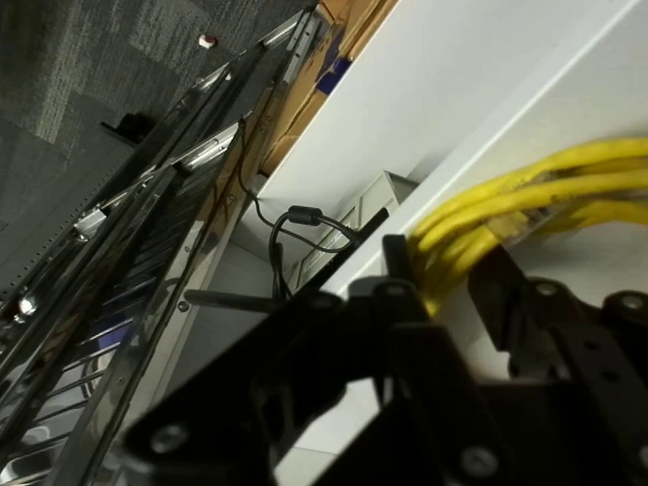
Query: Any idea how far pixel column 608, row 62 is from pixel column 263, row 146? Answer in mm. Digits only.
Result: 619
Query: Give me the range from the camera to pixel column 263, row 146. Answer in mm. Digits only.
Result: 722
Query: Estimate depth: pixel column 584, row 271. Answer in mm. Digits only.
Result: 171
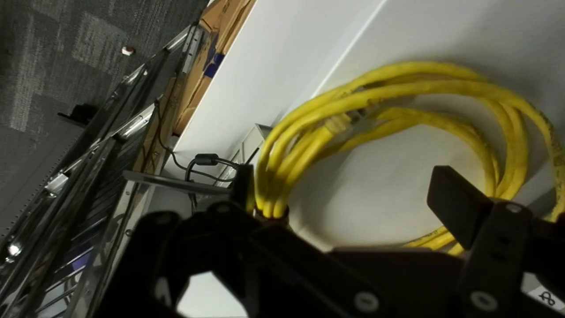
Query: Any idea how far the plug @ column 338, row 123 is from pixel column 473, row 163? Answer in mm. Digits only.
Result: 105
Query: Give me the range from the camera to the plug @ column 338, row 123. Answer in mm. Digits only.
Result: 150
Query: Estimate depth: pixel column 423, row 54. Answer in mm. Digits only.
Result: 163
